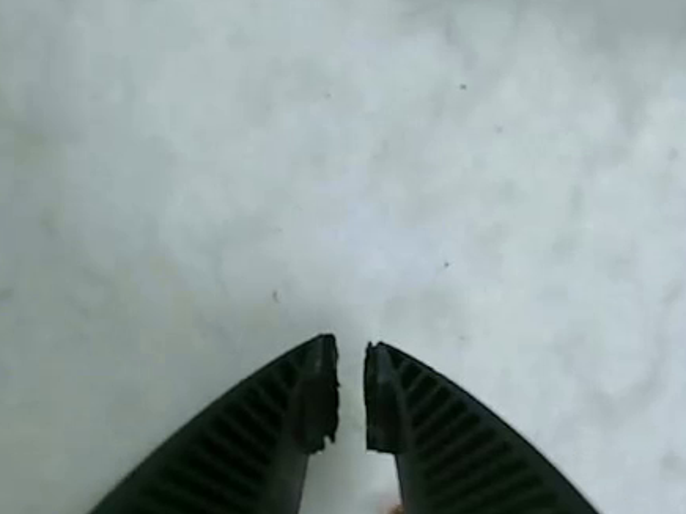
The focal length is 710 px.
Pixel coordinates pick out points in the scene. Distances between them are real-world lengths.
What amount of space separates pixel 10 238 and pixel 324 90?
0.064m

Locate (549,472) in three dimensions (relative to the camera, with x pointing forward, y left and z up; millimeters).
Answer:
(91, -27, -29)

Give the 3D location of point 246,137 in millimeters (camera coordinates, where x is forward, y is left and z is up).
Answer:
(138, 18, 23)

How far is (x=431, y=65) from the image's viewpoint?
0.138 meters

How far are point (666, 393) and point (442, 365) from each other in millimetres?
43

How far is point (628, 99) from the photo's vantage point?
0.135 m

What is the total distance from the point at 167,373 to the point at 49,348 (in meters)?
0.022

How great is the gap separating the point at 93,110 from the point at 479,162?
0.073 metres

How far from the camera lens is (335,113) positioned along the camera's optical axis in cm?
13.8

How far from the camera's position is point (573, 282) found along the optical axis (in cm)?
13.2

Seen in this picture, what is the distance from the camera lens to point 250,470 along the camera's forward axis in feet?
0.318

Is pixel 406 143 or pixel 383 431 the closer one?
pixel 383 431

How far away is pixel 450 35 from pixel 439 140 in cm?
2.1

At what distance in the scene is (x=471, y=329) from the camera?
132 millimetres

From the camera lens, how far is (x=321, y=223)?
13.6cm

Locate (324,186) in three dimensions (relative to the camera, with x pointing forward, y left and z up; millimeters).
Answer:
(136, 3, 13)

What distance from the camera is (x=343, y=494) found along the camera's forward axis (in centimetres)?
13.0

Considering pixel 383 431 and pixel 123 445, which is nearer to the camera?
pixel 383 431

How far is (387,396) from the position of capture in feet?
0.367

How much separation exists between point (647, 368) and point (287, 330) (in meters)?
0.068
